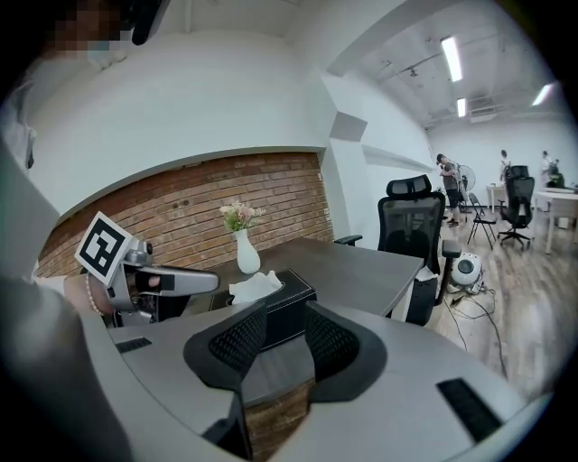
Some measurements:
**The point at (286, 310) and the spot at pixel (292, 328): distance in inches?**
1.7

**Note to self: check how much farther the spot at pixel (364, 198) is from the camera than the spot at pixel (292, 328). In inches, please.**
33.5

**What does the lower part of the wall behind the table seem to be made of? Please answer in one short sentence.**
It seems to be made of brick.

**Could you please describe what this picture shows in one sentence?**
A wide-angle view of an office shows a gripper in front of a table with a vase of flowers and a dark tissue box, with chairs and a few people in the background.

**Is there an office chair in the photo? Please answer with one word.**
Yes

**which is nearer, the spot at pixel (174, 218) or the point at (286, 310)**
point at (286, 310)

